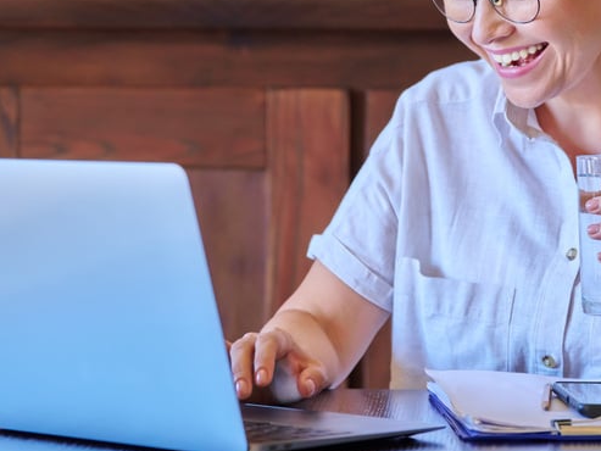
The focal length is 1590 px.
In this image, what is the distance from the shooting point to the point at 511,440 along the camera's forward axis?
3.72 ft

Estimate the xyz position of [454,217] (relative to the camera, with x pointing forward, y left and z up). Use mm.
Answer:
(1703, -165, 8)

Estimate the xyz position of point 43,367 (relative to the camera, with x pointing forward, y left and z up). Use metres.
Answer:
(1.14, 0.18, -0.10)

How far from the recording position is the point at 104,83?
2218 millimetres

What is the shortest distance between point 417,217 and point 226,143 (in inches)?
21.1

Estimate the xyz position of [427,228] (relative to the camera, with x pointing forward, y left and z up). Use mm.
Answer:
(1728, -138, -3)

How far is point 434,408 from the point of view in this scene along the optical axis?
4.19ft

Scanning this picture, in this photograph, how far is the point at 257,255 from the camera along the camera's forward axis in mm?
2211

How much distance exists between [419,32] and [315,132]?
197mm

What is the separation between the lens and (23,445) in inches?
45.4

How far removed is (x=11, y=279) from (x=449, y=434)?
0.33m

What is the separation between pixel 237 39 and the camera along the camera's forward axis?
2.18 meters

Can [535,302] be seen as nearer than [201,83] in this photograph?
Yes

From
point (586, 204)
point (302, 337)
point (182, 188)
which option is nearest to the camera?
point (182, 188)

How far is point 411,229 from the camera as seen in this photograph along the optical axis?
1.72 metres

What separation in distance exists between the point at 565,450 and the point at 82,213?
1.20 ft

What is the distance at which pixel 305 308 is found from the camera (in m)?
1.66

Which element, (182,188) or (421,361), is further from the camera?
(421,361)

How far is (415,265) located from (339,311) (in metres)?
0.09

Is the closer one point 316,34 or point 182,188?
point 182,188

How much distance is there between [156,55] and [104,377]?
3.76 ft

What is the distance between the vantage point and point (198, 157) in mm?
2206

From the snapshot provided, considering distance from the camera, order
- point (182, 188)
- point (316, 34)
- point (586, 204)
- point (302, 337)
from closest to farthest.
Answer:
point (182, 188) → point (586, 204) → point (302, 337) → point (316, 34)
